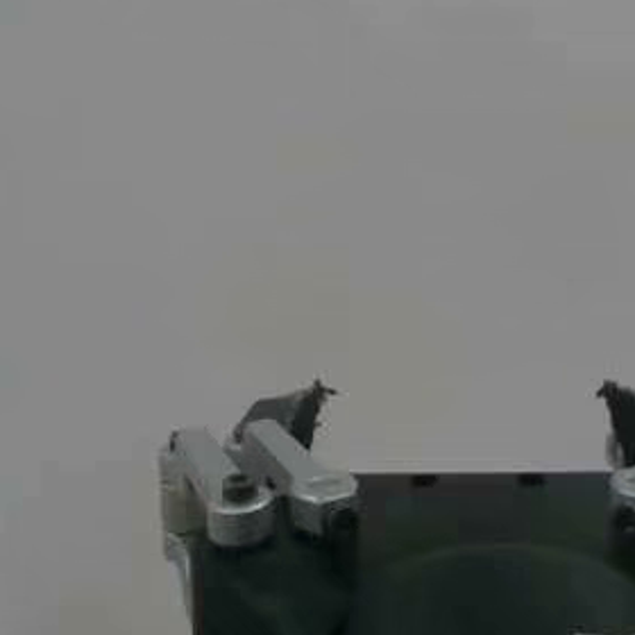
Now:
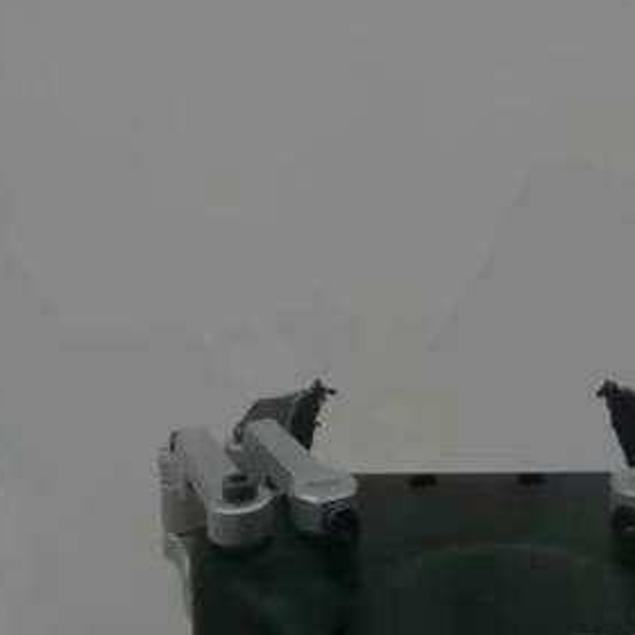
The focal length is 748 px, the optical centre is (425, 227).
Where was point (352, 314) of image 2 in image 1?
[295, 263]
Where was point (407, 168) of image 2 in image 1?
[349, 120]
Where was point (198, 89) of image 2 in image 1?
[137, 37]
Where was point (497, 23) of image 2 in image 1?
out of view
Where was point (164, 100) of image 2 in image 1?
[102, 48]
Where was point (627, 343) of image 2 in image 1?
[562, 292]
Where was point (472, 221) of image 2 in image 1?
[414, 172]
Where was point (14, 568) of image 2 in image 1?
out of view
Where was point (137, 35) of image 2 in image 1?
out of view
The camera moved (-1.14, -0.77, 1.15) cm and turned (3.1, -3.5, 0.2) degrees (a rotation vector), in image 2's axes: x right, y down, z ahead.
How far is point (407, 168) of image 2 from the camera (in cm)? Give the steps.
Same point in image 1: (349, 120)
Lens distortion: small
Without the rotation = (349, 120) rotated by (-3.1, 3.5, -0.2) degrees = (395, 162)
Disparity in x = 395 − 407 = -12 px
Pixels from centre = 395 − 425 = -30 px
Depth = (focal length × move right − pixels from centre × move ahead) ÷ disparity = (748 × (-1.14) − (-30) × 1.15) ÷ (-12) = (-852.72 − (-34.5)) ÷ (-12) = -818.22 ÷ (-12) = 68.2 cm
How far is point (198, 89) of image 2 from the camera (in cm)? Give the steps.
Same point in image 1: (137, 37)
Lens distortion: small
Without the rotation = (137, 37) rotated by (-3.1, 3.5, -0.2) degrees = (191, 84)
Disparity in x = 191 − 198 = -7 px, too small to triangulate
Estimated depth ≈ 66.7 cm
